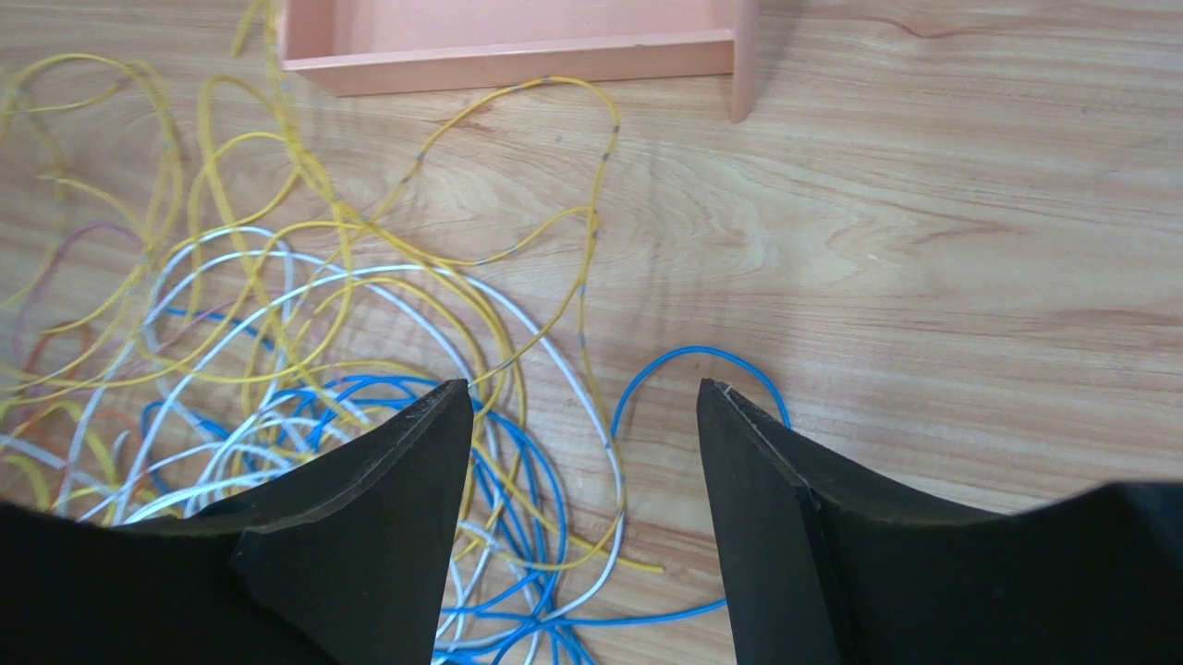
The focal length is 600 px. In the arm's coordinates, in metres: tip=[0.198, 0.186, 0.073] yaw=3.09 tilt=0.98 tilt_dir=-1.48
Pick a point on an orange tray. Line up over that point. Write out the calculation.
Orange tray: at (474, 58)
Spot straight below the gripper: (621, 392)
Gap right in the picture ≈ -0.044 m
Gap up in the picture ≈ 0.113 m
Picture right, in the arm's axes = (cos(yaw), sin(yaw)) = (cos(3.09), sin(3.09)) = (-0.999, 0.052)
Picture up, in the arm's axes = (-sin(yaw), cos(yaw)) = (-0.052, -0.999)
Move = gap right × picture right + gap up × picture up = -0.044 × (-0.999, 0.052) + 0.113 × (-0.052, -0.999) = (0.038, -0.115) m
Goal = tip + move = (0.198, 0.186) + (0.038, -0.115) = (0.236, 0.071) m
Length of the move = √(0.038² + (-0.115)²) = 0.121 m
Lined up before moving (within 0.02 m)? 0.121 ≥ 0.02, so no
